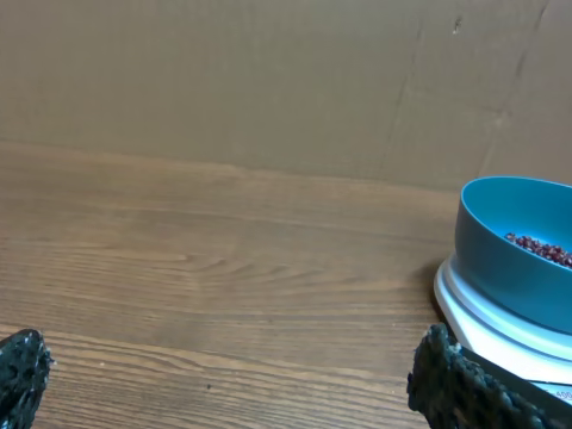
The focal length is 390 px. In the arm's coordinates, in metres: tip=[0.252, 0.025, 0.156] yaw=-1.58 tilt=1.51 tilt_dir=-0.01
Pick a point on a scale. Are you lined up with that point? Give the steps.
Scale: pixel (565, 362)
Spot straight below the gripper: below the picture
Error right in the picture ≈ 0.252 m
Error up in the picture ≈ 0.125 m
Picture right, in the arm's axes = (cos(yaw), sin(yaw)) = (cos(-1.58), sin(-1.58)) = (-0.009, -1.000)
Picture up, in the arm's axes = (-sin(yaw), cos(yaw)) = (1.000, -0.009)
Move = error right × picture right + error up × picture up = 0.252 × (-0.009, -1.000) + 0.125 × (1.000, -0.009) = (0.123, -0.253) m
Target = tip + move = (0.252, 0.025) + (0.123, -0.253) = (0.375, -0.228) m
Length of the move = √(0.123² + (-0.253)²) = 0.281 m
Lined up (within 0.02 m)? 0.281 ≥ 0.02, so no
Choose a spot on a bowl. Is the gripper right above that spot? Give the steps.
Bowl: pixel (547, 210)
Spot straight below the gripper: below the picture
Error right in the picture ≈ 0.309 m
Error up in the picture ≈ 0.261 m
Picture right, in the arm's axes = (cos(yaw), sin(yaw)) = (cos(-1.58), sin(-1.58)) = (-0.009, -1.000)
Picture up, in the arm's axes = (-sin(yaw), cos(yaw)) = (1.000, -0.009)
Move = error right × picture right + error up × picture up = 0.309 × (-0.009, -1.000) + 0.261 × (1.000, -0.009) = (0.258, -0.311) m
Target = tip + move = (0.252, 0.025) + (0.258, -0.311) = (0.510, -0.286) m
Length of the move = √(0.258² + (-0.311)²) = 0.404 m
Lined up (within 0.02 m)? 0.404 ≥ 0.02, so no
